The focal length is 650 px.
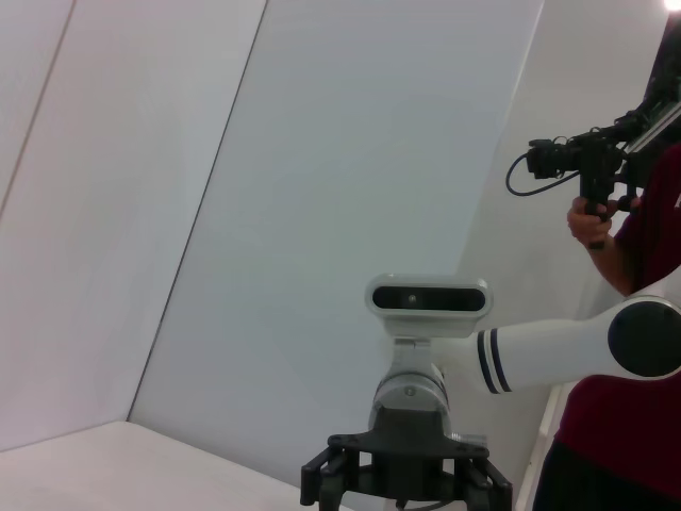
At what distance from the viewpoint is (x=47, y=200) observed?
627 mm

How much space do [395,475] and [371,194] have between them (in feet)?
1.831

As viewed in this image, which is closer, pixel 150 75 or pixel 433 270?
pixel 150 75

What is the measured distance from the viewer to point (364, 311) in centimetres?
93.6

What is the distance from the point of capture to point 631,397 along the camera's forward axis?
100.5 cm

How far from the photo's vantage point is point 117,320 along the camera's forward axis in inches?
32.92

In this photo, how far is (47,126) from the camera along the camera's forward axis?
0.596 meters

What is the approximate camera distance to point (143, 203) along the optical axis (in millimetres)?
805

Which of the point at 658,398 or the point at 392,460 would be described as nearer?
the point at 392,460

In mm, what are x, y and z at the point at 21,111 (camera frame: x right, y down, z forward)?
(-265, -126, 558)

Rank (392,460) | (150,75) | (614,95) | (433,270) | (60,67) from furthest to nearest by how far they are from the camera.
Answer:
(614,95) → (433,270) → (150,75) → (60,67) → (392,460)

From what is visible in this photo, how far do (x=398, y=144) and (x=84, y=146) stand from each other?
457mm

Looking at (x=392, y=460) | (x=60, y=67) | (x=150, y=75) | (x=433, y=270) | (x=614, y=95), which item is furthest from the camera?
(x=614, y=95)

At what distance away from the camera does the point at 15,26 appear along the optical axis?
52.3cm

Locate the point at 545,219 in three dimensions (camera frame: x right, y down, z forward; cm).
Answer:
(58.3, -10.7, 179.3)

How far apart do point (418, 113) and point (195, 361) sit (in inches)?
19.24

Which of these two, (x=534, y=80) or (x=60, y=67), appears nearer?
(x=60, y=67)

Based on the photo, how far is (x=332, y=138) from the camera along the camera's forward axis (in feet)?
3.152

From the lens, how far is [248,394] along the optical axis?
3.073 feet

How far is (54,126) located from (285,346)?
45.7 cm

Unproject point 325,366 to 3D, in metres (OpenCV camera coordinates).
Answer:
(-0.012, 0.156, 0.932)

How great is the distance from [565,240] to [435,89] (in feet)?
3.222

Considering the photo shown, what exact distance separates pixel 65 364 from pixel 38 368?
0.156 ft
